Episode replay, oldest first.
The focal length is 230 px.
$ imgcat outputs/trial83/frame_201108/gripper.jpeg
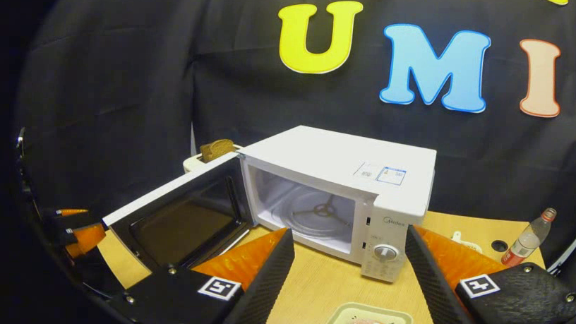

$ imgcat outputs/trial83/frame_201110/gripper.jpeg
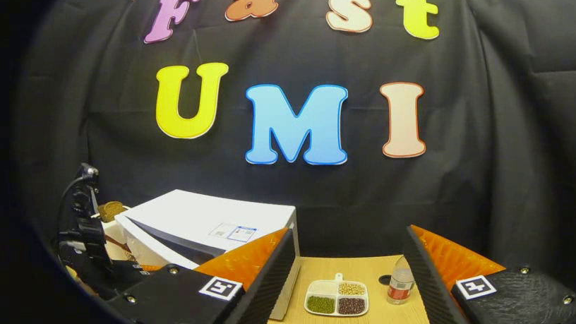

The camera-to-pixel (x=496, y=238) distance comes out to 42 cm.
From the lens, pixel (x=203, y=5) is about 72 cm away.
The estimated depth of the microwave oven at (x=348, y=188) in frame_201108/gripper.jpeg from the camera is 37 cm.
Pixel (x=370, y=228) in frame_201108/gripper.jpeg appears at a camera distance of 34 cm.
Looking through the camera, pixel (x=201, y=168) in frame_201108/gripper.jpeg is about 44 cm away.
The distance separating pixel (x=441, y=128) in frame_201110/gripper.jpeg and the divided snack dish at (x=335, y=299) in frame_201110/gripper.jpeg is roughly 72 cm.
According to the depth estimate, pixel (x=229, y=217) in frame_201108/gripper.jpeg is 54 cm from the camera.
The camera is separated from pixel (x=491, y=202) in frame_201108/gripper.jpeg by 53 cm.
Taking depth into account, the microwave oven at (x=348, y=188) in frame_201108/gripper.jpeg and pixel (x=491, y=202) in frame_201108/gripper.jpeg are 62 cm apart.
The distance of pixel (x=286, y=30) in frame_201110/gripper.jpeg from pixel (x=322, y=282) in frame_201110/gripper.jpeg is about 95 cm.
